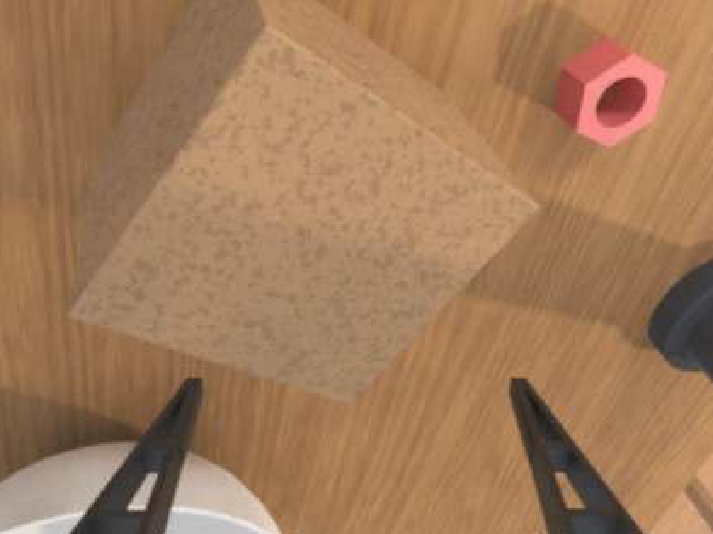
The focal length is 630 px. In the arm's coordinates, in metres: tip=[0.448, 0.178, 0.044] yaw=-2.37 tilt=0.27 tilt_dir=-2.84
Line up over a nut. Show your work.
Nut: pixel (621, 104)
Spot straight below the gripper: (327, 291)
Offset right in the picture ≈ 0.155 m
Offset up in the picture ≈ 0.010 m
Picture right, in the arm's axes = (cos(yaw), sin(yaw)) = (cos(-2.37), sin(-2.37)) = (-0.717, -0.697)
Picture up, in the arm's axes = (-sin(yaw), cos(yaw)) = (0.697, -0.717)
Move = offset right × picture right + offset up × picture up = 0.155 × (-0.717, -0.697) + 0.010 × (0.697, -0.717) = (-0.104, -0.115) m
Goal = tip + move = (0.448, 0.178) + (-0.104, -0.115) = (0.344, 0.063) m
Distance to move = √((-0.104)² + (-0.115)²) = 0.155 m
Already lined up (within 0.02 m)? 0.155 ≥ 0.02, so no
